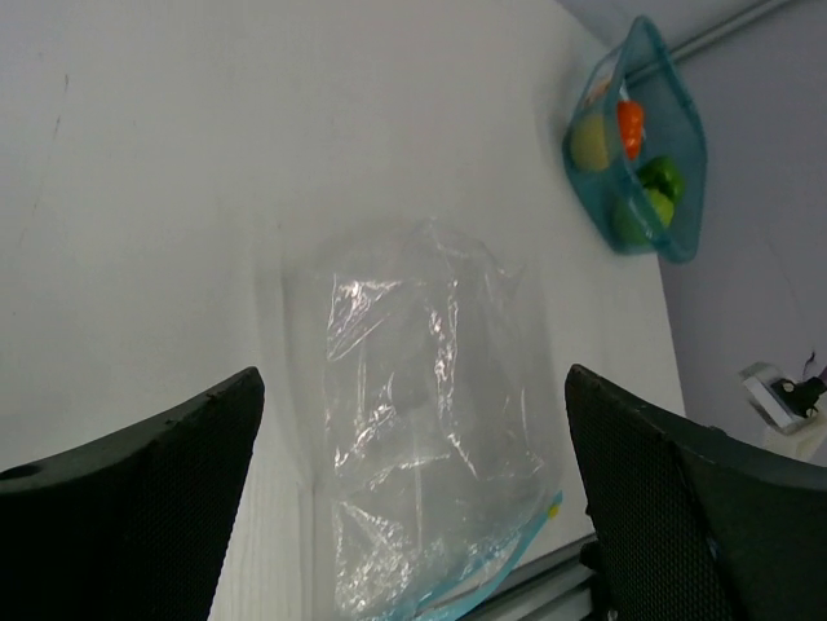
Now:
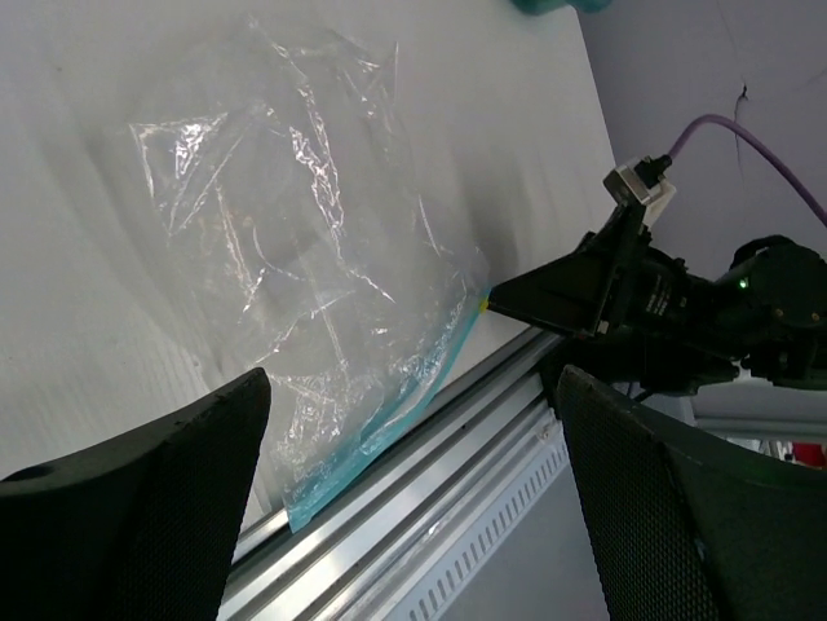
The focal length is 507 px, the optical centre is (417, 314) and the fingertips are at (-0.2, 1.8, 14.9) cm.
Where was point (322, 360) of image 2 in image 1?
[404, 513]
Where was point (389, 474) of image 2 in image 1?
out of view
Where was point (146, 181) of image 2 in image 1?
[329, 316]
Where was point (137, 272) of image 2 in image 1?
[287, 387]
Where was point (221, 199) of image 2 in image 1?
[362, 350]
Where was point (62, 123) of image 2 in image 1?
[273, 261]
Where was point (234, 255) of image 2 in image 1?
[359, 396]
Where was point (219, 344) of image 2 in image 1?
[320, 469]
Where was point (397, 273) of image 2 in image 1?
[484, 452]
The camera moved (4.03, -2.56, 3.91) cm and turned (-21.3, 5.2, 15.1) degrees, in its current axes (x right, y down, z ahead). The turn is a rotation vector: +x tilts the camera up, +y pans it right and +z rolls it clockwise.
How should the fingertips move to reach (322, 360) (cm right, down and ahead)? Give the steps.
Match in image 1: (404, 513)
Lens distortion: small
Corrected for the turn = (404, 513) rotated by (21.3, -5.2, -15.1) degrees = (385, 320)
Shift in x = 385 − 322 = 63 px
Pixels from centre = 385 − 417 = -32 px
Depth = (focal length × move right − pixels from centre × move ahead) ÷ shift = (507 × 4.03 − (-32) × 3.91) ÷ 63 = (2043.21 − (-125.12)) ÷ 63 = 2168.33 ÷ 63 = 34.4 cm
Right of the camera = (x − centre x) × depth ÷ focal length = (322 − 417) × 34.4 ÷ 507 = -6.4 cm
Down from the camera = (y − centre y) × depth ÷ focal length = (360 − 314) × 34.4 ÷ 507 = 3.1 cm
From the fingertips = (right, down, depth) − fingertips = (-6.4, 3.1, 34.4) − (-0.2, 1.8, 14.9) = (-6.2, 1.3, 19.5) cm
If I closed now, would that point be between the fingertips? no
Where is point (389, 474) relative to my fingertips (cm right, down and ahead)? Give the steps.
Match in image 1: out of view, so can't triangulate
Depth ≈ 37.5 cm
Right of the camera = (x − centre x) × depth ÷ focal length = (389 − 417) × 37.5 ÷ 507 = -2.1 cm
Down from the camera = (y − centre y) × depth ÷ focal length = (474 − 314) × 37.5 ÷ 507 = 11.8 cm
From the fingertips = (right, down, depth) − fingertips = (-2.1, 11.8, 37.5) − (-0.2, 1.8, 14.9) = (-1.9, 10.0, 22.6) cm
If I closed now, would that point be between the fingertips? no
